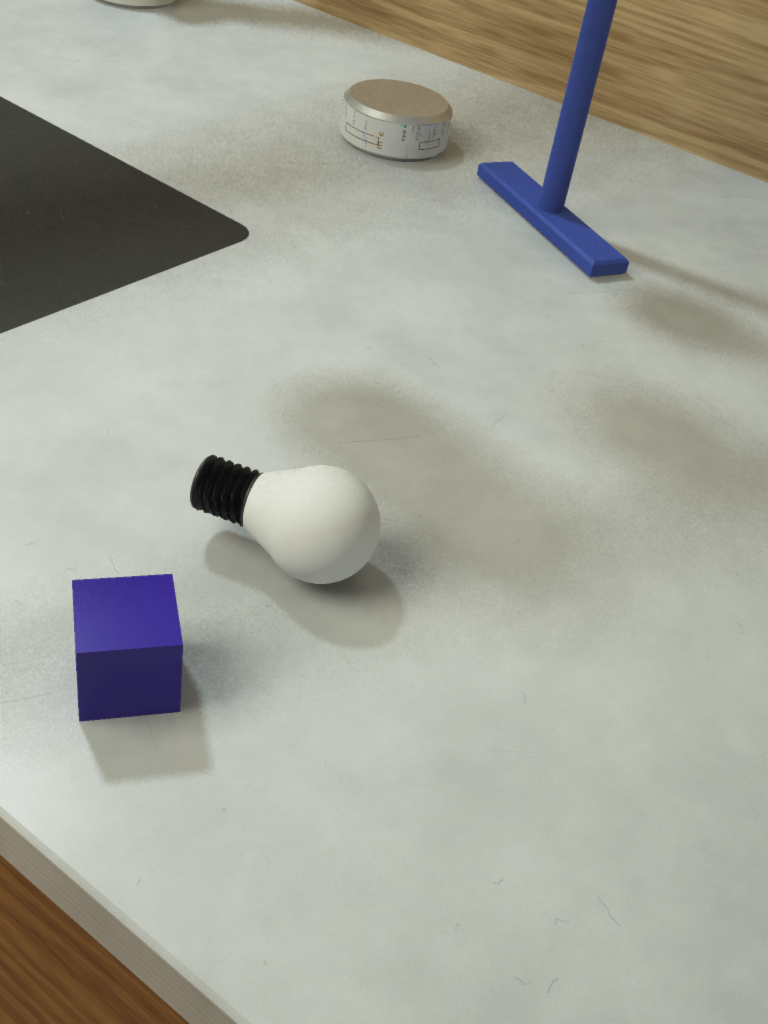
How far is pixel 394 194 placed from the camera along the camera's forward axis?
0.81 meters

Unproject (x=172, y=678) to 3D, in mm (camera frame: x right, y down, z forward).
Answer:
(-78, 61, 412)

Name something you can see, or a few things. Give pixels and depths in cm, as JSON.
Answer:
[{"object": "block", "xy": [127, 646], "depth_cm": 39.8}]

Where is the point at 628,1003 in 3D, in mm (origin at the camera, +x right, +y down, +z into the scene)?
(79, 158, 361)

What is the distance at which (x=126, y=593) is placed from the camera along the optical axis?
0.42 m

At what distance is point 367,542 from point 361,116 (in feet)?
1.60

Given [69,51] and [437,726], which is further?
[69,51]

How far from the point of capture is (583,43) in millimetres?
725

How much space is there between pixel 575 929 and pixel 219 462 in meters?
0.24

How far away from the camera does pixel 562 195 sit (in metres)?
0.79

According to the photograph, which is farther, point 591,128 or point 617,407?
point 591,128

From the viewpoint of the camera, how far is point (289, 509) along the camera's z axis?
46.0cm

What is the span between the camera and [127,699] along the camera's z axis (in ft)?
1.36

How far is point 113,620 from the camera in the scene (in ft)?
1.33

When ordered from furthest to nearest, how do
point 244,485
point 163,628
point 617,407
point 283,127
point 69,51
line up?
point 69,51 → point 283,127 → point 617,407 → point 244,485 → point 163,628

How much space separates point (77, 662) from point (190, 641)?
0.215 ft

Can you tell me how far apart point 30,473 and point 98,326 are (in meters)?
0.13

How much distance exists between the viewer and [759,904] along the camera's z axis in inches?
15.62
